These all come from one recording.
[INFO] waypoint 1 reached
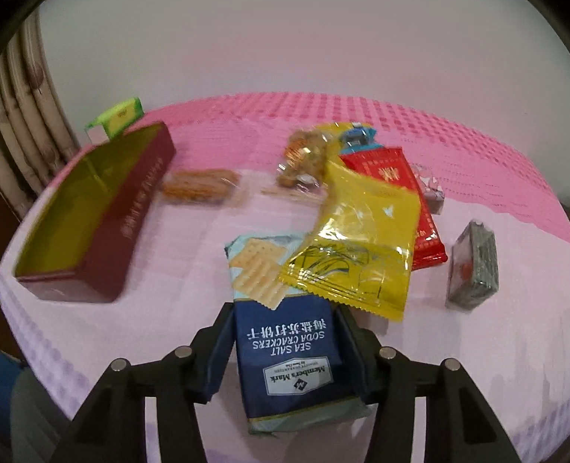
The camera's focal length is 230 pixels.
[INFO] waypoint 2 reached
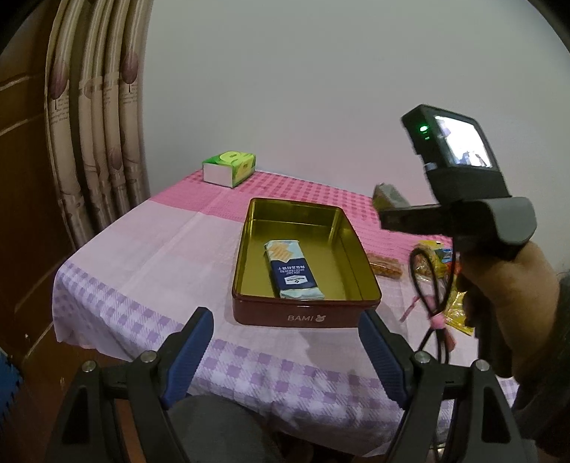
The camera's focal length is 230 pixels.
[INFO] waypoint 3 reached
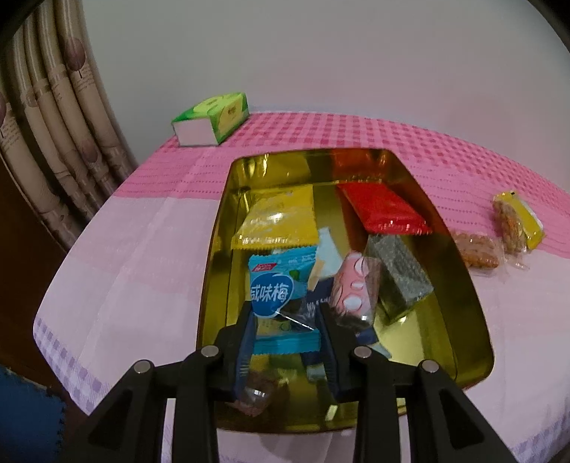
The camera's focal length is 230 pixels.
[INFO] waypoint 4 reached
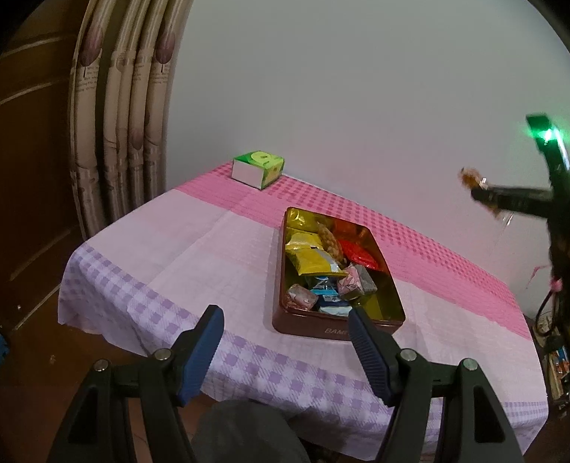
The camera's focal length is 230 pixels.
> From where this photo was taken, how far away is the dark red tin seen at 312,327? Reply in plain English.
The dark red tin seen at 312,327 is at a depth of 26.1 centimetres.
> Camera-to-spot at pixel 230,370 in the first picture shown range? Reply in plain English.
The distance between the lens and the spot at pixel 230,370 in the first picture shown is 11.5 centimetres.
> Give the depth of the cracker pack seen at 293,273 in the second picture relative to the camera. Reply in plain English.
Looking through the camera, the cracker pack seen at 293,273 in the second picture is about 31.9 centimetres away.
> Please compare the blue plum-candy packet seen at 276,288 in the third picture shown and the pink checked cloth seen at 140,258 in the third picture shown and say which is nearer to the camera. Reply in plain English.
In the depth comparison of the blue plum-candy packet seen at 276,288 in the third picture shown and the pink checked cloth seen at 140,258 in the third picture shown, the closer one is the blue plum-candy packet.
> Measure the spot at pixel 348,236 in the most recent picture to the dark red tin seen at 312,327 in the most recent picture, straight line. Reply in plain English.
The vector from the spot at pixel 348,236 in the most recent picture to the dark red tin seen at 312,327 in the most recent picture has a length of 25.7 centimetres.
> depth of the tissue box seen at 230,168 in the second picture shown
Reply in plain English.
The tissue box seen at 230,168 in the second picture shown has a depth from the camera of 54.9 centimetres.
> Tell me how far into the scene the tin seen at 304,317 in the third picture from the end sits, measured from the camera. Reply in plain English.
From where the picture was taken, the tin seen at 304,317 in the third picture from the end is about 25.2 centimetres away.
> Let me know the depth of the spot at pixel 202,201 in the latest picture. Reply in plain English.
The picture puts the spot at pixel 202,201 in the latest picture at a depth of 47.5 centimetres.
